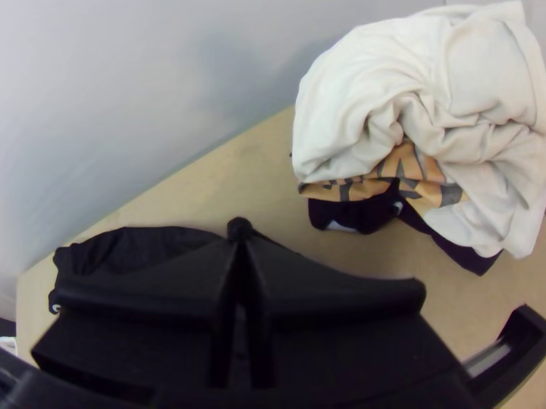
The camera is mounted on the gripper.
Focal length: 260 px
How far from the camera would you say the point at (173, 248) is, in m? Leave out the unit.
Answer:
0.358
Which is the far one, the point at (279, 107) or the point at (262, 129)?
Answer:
point at (279, 107)
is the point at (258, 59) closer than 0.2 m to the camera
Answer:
No.
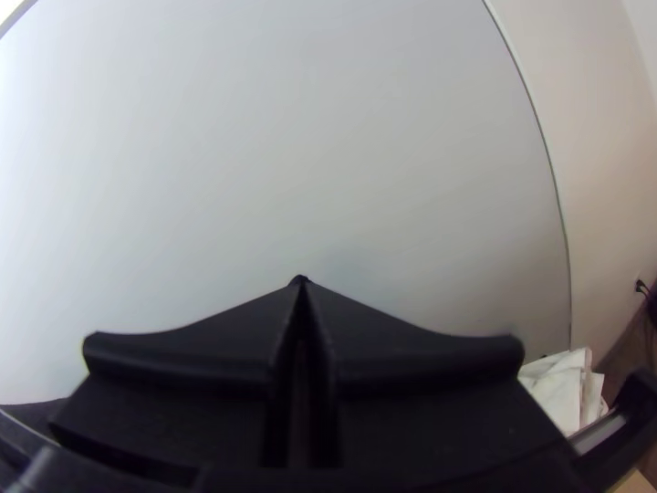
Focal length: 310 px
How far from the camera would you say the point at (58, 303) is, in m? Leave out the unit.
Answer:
0.451
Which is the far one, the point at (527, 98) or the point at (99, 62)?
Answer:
point at (527, 98)
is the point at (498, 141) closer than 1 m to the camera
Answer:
Yes.
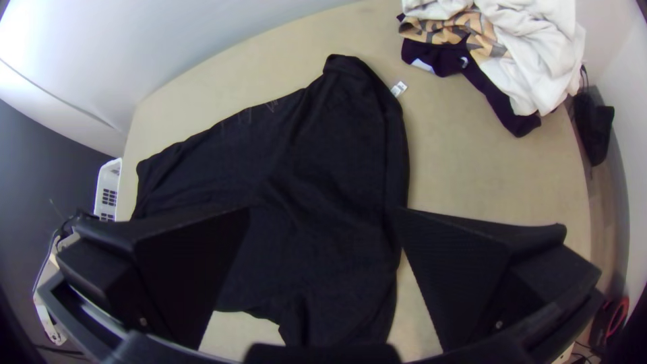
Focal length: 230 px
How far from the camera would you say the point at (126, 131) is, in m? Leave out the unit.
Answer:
0.886
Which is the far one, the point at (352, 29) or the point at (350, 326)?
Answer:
point at (352, 29)
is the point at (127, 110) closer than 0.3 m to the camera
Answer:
No.
